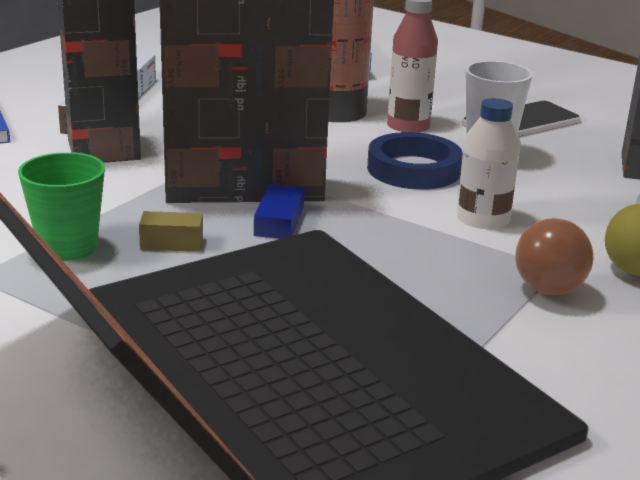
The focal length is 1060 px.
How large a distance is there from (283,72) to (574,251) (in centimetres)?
32.4

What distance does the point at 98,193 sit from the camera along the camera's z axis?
3.074ft

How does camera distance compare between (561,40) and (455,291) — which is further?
(561,40)

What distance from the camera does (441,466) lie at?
2.300 ft

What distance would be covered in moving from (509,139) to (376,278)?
8.02 inches

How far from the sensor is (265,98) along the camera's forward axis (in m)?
1.023

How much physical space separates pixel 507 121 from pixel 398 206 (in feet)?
0.475

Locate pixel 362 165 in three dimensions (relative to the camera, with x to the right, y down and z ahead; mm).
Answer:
(47, -82, 1171)

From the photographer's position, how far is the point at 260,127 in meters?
1.036

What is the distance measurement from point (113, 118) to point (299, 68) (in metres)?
0.234

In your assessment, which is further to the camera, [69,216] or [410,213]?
[410,213]

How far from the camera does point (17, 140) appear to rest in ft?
3.919

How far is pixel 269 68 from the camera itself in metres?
1.009

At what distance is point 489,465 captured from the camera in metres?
0.704

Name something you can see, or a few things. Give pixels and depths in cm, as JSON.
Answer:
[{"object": "laptop", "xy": [313, 366], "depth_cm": 79.6}, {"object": "block", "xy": [171, 231], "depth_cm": 96.6}]

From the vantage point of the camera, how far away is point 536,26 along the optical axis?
4.356 metres

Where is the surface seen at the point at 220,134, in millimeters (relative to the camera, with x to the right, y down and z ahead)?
(-97, -103, 1035)

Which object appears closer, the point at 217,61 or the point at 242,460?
the point at 242,460
